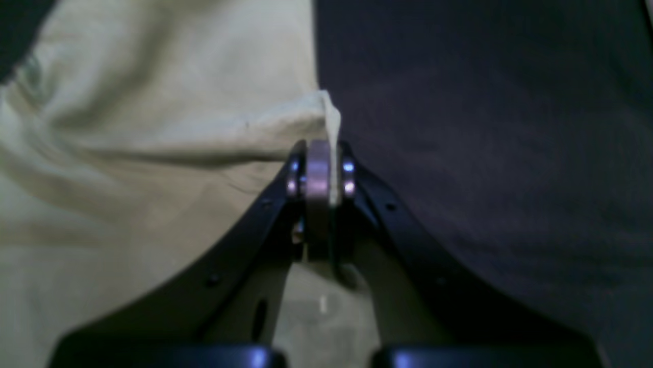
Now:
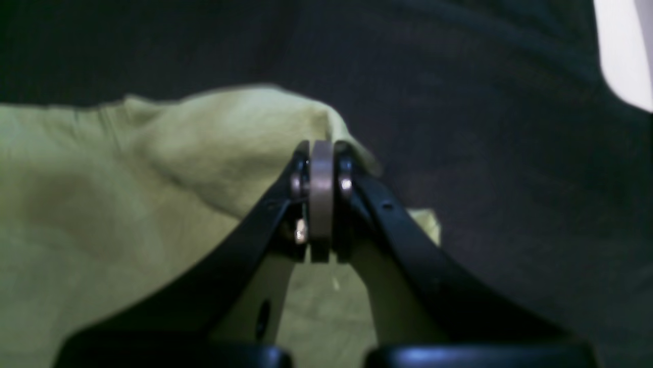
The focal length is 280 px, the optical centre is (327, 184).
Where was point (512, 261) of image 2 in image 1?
[511, 157]
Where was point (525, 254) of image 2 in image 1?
[525, 146]
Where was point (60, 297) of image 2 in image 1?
[9, 281]
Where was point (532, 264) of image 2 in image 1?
[535, 156]
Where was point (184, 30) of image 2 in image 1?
out of view
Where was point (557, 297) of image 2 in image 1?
[566, 187]
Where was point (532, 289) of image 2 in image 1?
[537, 183]
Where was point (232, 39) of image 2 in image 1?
out of view
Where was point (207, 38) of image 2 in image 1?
out of view
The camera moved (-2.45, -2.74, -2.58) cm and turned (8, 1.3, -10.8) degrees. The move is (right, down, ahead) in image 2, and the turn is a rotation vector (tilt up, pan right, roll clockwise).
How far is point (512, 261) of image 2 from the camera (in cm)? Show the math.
Same point in image 1: (511, 157)
Lens distortion: small
Without the rotation = (511, 157) rotated by (-8, -1.3, 10.8) degrees = (501, 230)
Parallax in y = 230 - 261 = -31 px
Pixels from centre = 230 - 184 = 46 px
Depth = (focal length * move down - pixels from centre * move ahead) / parallax = (280 * (-2.74) - 46 * (-2.58)) / (-31) = (-767.2 - (-118.68)) / (-31) = -648.52 / (-31) = 20.9 cm
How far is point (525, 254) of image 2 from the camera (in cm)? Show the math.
Same point in image 1: (525, 146)
Lens distortion: small
Without the rotation = (525, 146) rotated by (-8, -1.3, 10.8) degrees = (516, 222)
Parallax in y = 222 - 254 = -32 px
Pixels from centre = 222 - 184 = 38 px
Depth = (focal length * move down - pixels from centre * move ahead) / parallax = (280 * (-2.74) - 38 * (-2.58)) / (-32) = (-767.2 - (-98.04)) / (-32) = -669.16 / (-32) = 20.9 cm
